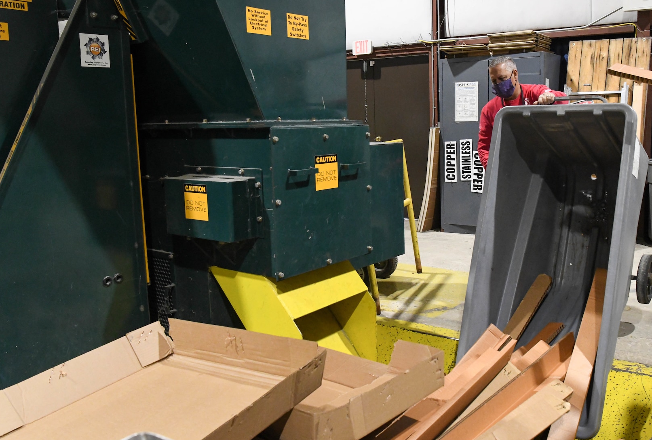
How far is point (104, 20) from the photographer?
2.12 metres

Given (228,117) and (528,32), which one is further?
(528,32)

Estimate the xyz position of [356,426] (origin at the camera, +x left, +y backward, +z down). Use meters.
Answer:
(-0.08, -1.56, 0.54)

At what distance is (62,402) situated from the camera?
5.35ft

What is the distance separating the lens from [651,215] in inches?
205

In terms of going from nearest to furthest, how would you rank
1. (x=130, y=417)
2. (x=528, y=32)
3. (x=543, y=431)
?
(x=130, y=417) → (x=543, y=431) → (x=528, y=32)

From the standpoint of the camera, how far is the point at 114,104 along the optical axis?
2.20 meters

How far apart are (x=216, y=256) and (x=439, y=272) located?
250cm

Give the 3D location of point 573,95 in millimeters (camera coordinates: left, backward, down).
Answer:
(-1203, -2807, -604)

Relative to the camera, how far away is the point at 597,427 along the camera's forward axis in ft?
6.42

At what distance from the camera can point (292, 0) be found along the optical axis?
6.98 ft

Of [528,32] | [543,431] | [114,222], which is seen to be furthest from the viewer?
[528,32]

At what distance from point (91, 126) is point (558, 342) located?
1.89 meters

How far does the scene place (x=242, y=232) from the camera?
2035 millimetres

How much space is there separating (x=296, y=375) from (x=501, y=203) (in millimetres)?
1371

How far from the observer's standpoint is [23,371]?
2.04 m

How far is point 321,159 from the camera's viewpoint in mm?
2142

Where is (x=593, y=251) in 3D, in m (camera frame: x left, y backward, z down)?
(-1.21, -2.65, 0.14)

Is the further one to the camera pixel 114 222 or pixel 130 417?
pixel 114 222

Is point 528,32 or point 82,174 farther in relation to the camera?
point 528,32

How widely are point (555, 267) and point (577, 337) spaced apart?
677mm

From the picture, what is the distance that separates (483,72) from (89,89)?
464 centimetres

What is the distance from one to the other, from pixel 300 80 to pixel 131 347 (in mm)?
1089
